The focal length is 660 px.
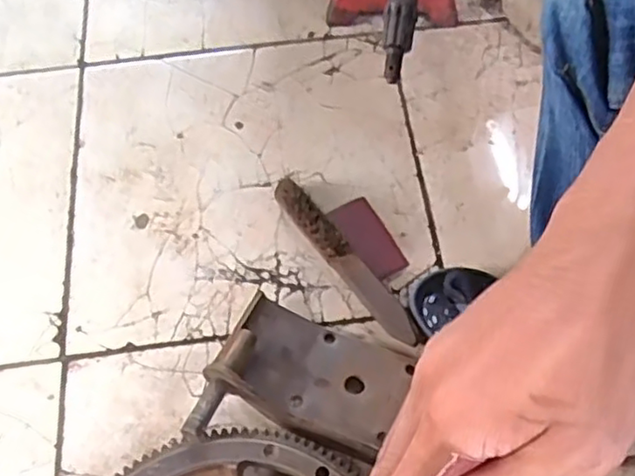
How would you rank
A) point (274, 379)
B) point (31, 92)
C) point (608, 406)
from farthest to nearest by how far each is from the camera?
1. point (31, 92)
2. point (274, 379)
3. point (608, 406)

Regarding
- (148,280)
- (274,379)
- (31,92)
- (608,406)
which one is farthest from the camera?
(31,92)

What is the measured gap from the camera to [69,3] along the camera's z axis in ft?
3.056

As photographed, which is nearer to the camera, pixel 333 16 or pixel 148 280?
pixel 148 280

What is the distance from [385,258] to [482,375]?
20.52 inches

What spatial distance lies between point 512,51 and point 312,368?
506mm

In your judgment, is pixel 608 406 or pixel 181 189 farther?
pixel 181 189

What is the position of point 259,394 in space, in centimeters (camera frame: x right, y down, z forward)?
(-5.4, 14.8, 62.2)

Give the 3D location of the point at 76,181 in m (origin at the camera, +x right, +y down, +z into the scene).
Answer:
(-0.282, -0.066, 0.790)

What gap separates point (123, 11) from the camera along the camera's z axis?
35.77 inches

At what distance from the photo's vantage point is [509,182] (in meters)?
0.763

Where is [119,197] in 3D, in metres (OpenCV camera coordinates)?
(-0.230, -0.046, 0.779)

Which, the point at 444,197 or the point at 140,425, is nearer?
the point at 140,425

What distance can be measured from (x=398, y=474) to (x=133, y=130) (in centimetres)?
69.0

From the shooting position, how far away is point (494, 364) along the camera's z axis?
0.210 meters

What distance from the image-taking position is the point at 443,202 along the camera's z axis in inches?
29.99

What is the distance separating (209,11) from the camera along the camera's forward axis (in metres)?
0.907

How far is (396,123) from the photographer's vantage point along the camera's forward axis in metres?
0.815

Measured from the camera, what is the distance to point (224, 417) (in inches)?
25.82

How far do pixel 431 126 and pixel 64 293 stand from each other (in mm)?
468

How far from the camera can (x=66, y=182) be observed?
787 millimetres

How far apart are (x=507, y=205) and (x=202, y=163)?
0.362m

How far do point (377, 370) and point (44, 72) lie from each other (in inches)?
22.60
